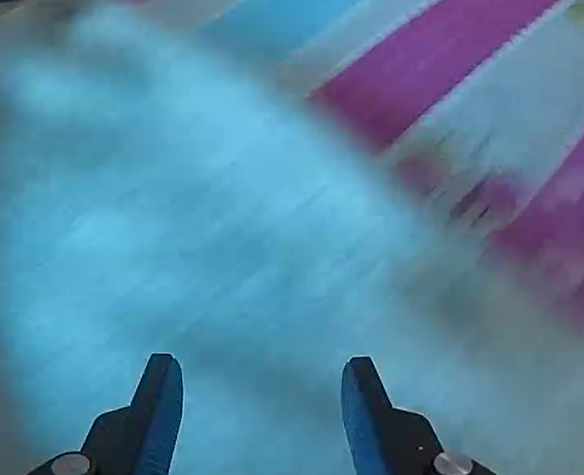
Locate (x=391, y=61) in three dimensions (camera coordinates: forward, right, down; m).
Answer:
(0.197, 0.041, -0.071)

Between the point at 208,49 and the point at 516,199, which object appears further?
the point at 208,49

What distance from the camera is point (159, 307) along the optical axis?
16.7cm

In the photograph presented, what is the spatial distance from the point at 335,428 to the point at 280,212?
0.251 feet

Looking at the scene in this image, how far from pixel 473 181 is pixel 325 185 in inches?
2.04

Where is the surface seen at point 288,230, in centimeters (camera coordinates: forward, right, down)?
(17.2, -0.1, -0.2)

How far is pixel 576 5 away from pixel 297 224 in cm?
17.0

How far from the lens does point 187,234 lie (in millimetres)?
180

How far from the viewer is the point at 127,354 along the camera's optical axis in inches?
6.30

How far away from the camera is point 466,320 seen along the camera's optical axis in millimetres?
144

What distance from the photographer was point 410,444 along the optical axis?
0.280 ft

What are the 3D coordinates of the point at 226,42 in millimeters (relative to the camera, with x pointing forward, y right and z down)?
(220, -29, -88)

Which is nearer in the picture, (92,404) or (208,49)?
(92,404)

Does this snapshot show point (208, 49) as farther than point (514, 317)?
Yes

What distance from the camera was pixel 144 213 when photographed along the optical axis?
0.188 m

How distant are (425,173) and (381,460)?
0.366 feet

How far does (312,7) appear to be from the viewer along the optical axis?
0.219m

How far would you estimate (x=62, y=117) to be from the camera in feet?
0.723

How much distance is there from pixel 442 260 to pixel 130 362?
4.13 inches

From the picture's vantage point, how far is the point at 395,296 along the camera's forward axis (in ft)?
0.498

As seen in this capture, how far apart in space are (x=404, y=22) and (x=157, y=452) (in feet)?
0.628
